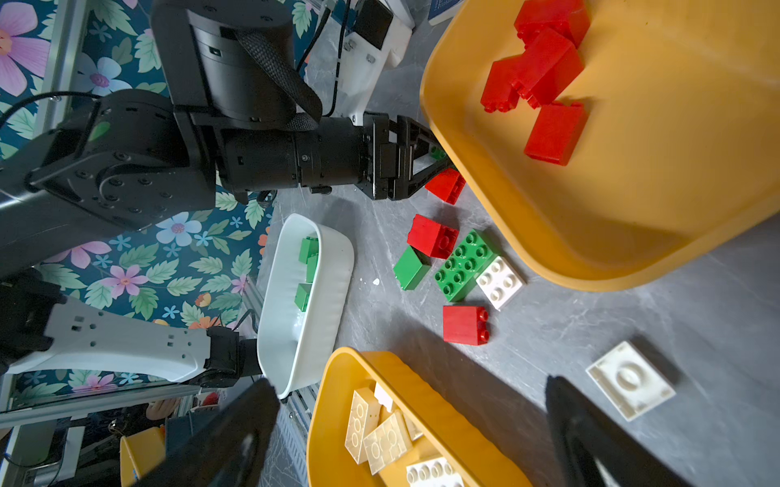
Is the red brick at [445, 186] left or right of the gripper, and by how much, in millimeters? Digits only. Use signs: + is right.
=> 46
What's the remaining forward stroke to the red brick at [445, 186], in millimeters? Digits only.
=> 220
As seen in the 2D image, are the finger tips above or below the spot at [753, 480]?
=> above
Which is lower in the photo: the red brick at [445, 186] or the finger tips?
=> the finger tips
